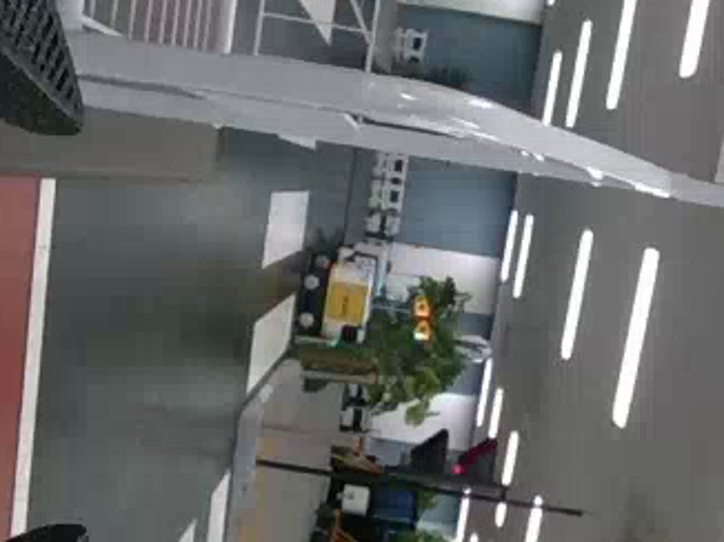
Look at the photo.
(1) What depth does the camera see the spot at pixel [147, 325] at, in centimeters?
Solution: around 381.9 cm
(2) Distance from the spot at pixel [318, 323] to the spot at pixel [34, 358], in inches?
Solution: around 235.6 in
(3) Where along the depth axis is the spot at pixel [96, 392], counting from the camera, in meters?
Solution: around 3.290 m
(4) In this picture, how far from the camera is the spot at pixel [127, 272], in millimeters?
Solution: around 3471 mm
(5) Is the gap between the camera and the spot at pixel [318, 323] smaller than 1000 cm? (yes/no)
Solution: yes
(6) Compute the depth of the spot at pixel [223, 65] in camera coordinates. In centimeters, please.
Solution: around 34.3 cm
